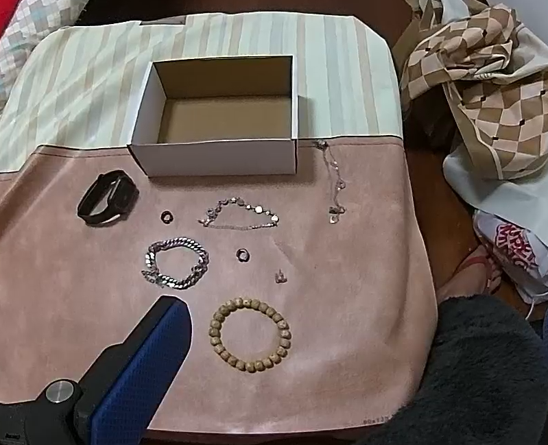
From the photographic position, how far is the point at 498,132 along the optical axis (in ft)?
2.46

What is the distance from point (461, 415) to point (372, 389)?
94 mm

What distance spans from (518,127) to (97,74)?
0.78m

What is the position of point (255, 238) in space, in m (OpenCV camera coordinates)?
(-0.020, 0.017, 0.450)

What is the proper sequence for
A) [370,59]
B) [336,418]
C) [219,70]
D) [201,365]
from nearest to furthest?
[336,418] < [201,365] < [219,70] < [370,59]

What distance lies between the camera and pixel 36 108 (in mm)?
535

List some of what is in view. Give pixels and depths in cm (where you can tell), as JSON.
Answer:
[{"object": "dark fuzzy garment", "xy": [439, 434], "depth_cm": 30.3}, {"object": "thin chain", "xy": [335, 180]}, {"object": "black band", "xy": [107, 198]}, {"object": "wooden bead bracelet", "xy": [250, 334]}, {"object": "silver chain bracelet", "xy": [175, 261]}, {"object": "thin silver bracelet", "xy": [241, 214]}]

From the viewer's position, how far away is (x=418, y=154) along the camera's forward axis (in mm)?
978

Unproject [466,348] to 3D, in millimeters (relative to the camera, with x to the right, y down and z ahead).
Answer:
(183, 129, 373)

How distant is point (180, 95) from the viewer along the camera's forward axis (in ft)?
1.73

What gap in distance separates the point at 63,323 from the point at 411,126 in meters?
0.88

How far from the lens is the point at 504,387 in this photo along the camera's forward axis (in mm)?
311

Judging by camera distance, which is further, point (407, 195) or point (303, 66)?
point (303, 66)

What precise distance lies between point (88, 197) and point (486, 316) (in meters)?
0.48

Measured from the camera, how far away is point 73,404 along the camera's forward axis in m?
0.07

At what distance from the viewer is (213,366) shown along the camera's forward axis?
1.314 feet

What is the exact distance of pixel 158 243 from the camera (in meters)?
0.45

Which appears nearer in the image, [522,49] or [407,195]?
[407,195]
